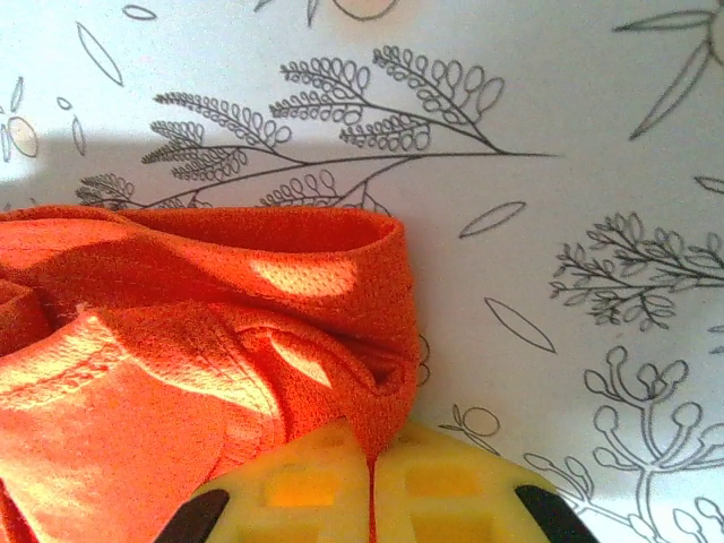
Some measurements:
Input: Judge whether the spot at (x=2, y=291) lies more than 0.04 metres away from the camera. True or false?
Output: True
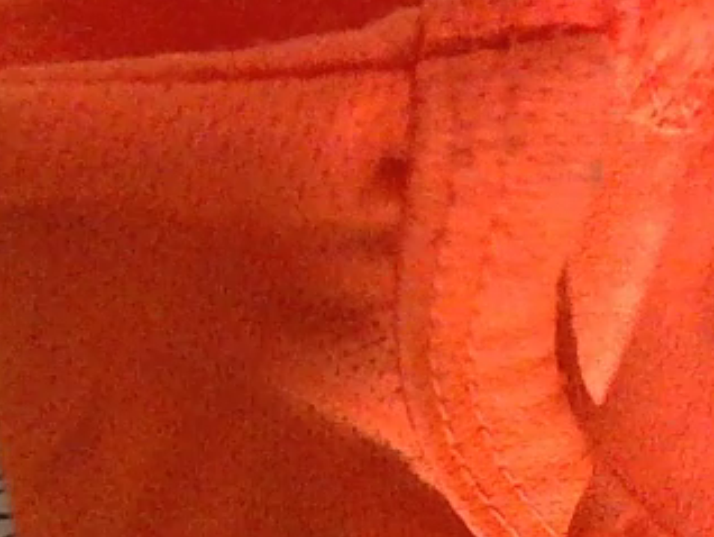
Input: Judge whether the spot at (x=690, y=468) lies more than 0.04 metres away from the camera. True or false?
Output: True
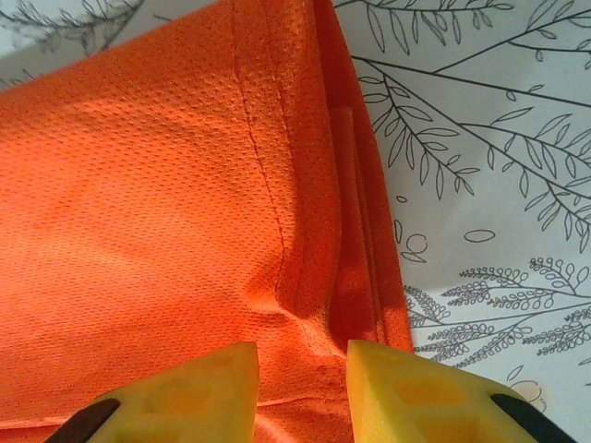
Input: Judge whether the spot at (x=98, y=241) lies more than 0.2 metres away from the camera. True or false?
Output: False
